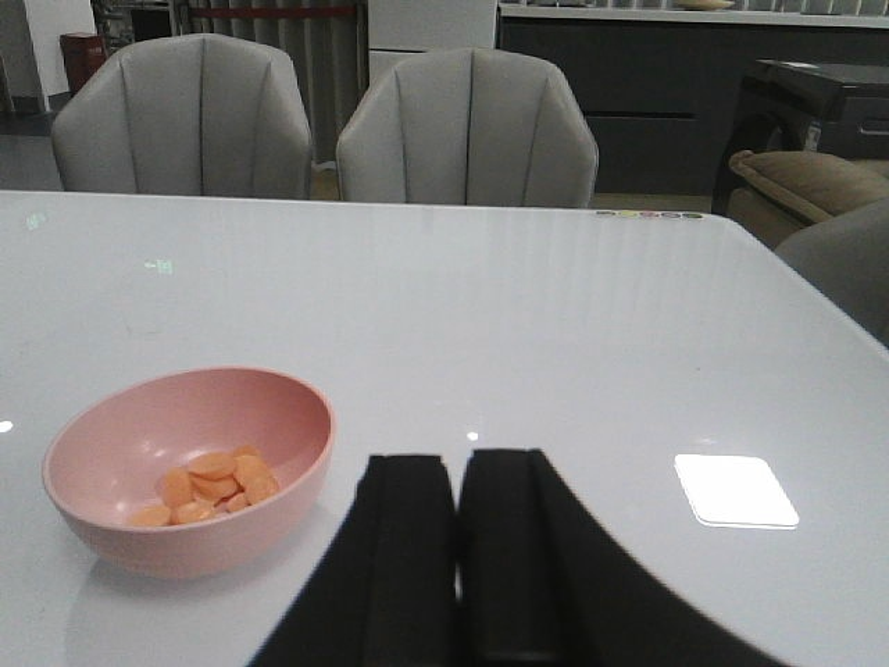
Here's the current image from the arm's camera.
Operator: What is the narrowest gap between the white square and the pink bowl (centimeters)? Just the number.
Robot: 20
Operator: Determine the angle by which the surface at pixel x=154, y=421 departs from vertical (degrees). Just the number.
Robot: 27
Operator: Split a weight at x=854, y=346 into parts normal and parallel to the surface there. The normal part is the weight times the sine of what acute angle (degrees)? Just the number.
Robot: 90
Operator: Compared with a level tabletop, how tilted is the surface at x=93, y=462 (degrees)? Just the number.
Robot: 64
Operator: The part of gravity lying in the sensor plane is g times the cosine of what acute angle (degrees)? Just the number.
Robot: 27
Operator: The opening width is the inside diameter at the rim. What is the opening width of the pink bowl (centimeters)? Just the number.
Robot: 13
